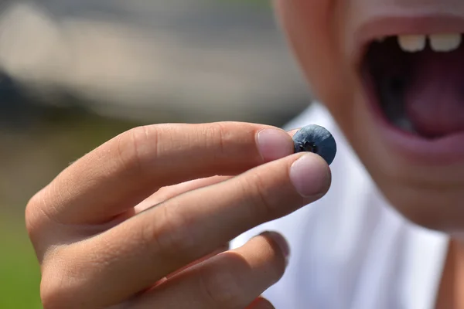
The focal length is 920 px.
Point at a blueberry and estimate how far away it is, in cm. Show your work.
Location: (315, 142)
Opposite edges: (296, 133), (336, 151)
Span in the image = sqrt((336 - 296)^2 + (151 - 133)^2) = 44 px
Actual span ≈ 1.3 cm
Distance from the camera = focal length * actual span / span in the image = 920 * 1.3 / 44 = 27.2 cm
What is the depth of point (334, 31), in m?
0.335
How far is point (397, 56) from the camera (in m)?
0.348
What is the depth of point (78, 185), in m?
0.281
